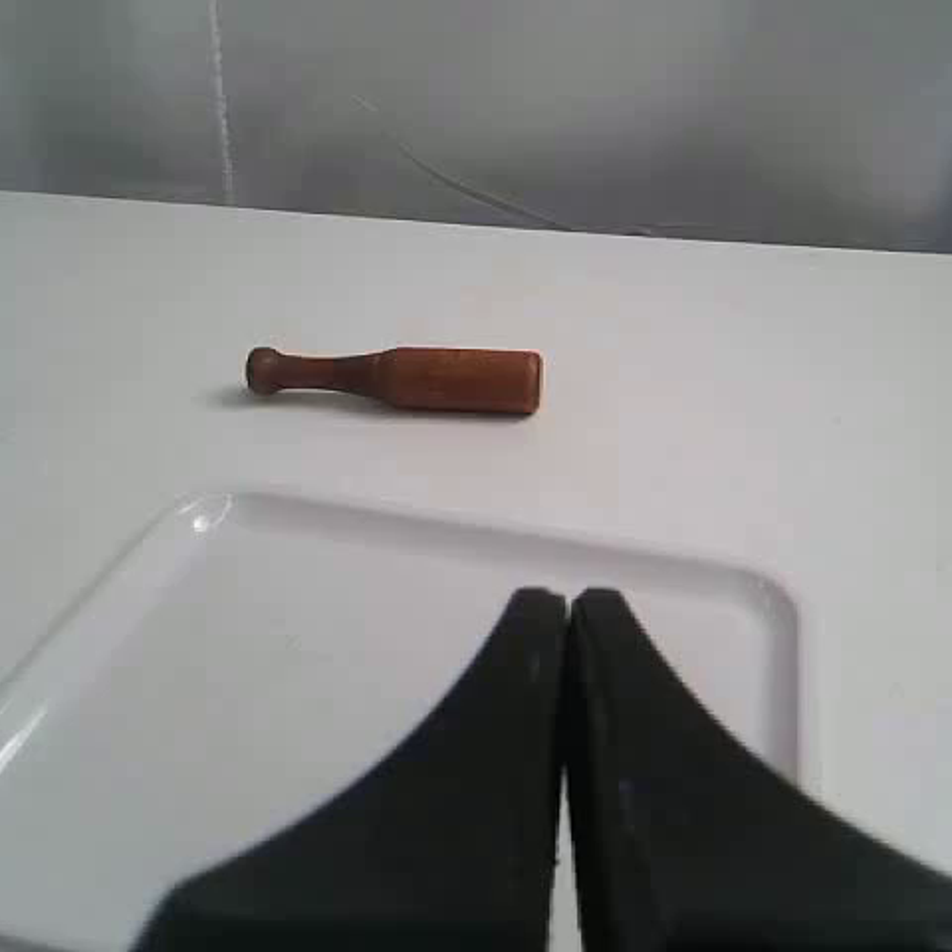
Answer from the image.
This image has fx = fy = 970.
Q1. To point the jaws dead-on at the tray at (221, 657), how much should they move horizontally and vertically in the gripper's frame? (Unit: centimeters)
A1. left by 11.8 centimeters, then down by 12.4 centimeters

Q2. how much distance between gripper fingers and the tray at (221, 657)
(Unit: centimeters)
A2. 26.6 centimeters

